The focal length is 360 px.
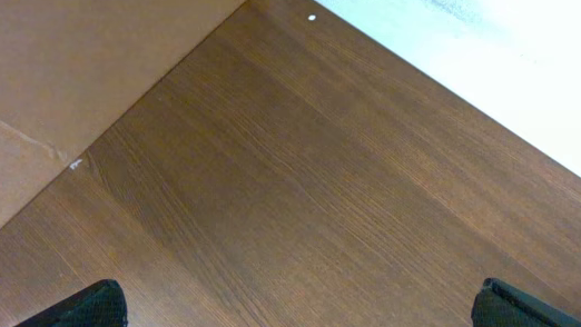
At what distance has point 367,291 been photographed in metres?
0.433

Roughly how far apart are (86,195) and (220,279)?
223 mm

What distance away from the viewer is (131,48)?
48.0 centimetres

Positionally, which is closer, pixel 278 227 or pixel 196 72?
pixel 278 227

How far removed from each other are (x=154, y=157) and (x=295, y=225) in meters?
0.221

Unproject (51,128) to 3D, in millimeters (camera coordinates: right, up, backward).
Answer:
(-299, 44, -464)

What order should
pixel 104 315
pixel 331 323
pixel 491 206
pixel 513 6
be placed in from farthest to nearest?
pixel 491 206, pixel 331 323, pixel 513 6, pixel 104 315

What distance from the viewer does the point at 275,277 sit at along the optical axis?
0.447m

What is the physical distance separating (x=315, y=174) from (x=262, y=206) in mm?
83

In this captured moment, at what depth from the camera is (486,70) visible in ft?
1.446

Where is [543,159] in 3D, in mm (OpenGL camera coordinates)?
(342, 5, -470)

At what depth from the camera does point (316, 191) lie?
1.573 feet

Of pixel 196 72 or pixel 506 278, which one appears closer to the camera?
pixel 506 278

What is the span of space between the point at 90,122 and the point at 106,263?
190 mm

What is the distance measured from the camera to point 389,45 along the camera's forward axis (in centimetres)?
53.7

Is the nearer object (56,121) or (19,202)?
(56,121)

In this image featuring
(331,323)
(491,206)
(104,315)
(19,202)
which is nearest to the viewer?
(104,315)

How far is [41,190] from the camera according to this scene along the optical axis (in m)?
0.509

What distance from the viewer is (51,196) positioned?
50.6cm

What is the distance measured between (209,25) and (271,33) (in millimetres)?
94

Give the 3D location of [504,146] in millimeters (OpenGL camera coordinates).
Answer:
(293, 24, -480)

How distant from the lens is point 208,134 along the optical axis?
0.519 metres

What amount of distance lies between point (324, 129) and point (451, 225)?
0.689ft
